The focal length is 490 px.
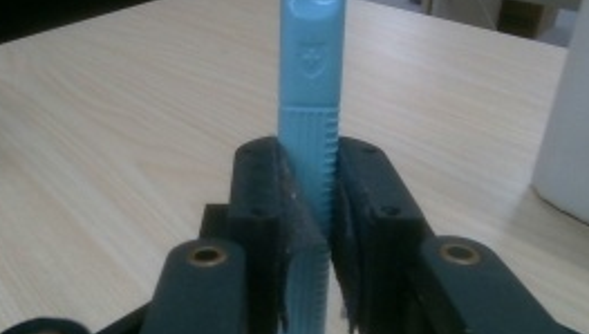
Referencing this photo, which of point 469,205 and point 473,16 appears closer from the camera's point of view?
point 469,205

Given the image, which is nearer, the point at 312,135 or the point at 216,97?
the point at 312,135

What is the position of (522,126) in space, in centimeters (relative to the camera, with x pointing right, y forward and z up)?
(14.8, 32.6, 2.7)

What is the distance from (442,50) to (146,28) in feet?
0.922

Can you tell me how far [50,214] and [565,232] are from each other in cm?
26.0

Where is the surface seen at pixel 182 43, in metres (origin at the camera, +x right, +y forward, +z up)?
(-0.104, 0.439, 0.114)

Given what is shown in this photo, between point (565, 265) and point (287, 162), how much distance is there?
190 mm

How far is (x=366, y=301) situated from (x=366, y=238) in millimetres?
10

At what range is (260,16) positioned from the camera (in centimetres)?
50.1

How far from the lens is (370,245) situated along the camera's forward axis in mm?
76

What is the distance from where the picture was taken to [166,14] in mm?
505

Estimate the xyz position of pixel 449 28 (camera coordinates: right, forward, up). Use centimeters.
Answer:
(14.7, 47.0, 13.3)

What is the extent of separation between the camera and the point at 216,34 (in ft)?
1.500

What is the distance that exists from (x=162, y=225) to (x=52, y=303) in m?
0.062

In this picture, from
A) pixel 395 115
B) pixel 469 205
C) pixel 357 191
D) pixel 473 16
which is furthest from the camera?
pixel 473 16

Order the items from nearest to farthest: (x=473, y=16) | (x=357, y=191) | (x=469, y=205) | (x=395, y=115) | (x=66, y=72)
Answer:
1. (x=357, y=191)
2. (x=469, y=205)
3. (x=395, y=115)
4. (x=66, y=72)
5. (x=473, y=16)

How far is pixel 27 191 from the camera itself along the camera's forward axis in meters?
0.262

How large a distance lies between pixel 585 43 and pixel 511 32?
1.996m

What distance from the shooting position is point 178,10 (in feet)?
1.701

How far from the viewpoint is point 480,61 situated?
0.410 m

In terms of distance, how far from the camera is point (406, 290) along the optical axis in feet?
0.255

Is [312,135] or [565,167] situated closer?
[312,135]

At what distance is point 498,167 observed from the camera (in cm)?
29.1
